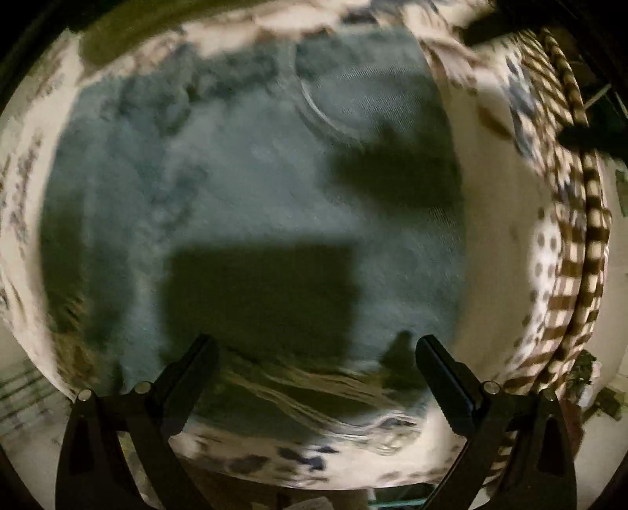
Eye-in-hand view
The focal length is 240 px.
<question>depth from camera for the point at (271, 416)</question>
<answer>around 17.5 cm</answer>
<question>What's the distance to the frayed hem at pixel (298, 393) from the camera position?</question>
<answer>around 17.0 cm</answer>
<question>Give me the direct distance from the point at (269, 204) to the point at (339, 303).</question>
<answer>around 8.5 cm</answer>
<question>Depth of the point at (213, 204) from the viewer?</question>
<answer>around 16.3 cm</answer>
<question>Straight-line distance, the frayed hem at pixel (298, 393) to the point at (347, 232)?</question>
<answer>around 12.8 cm</answer>
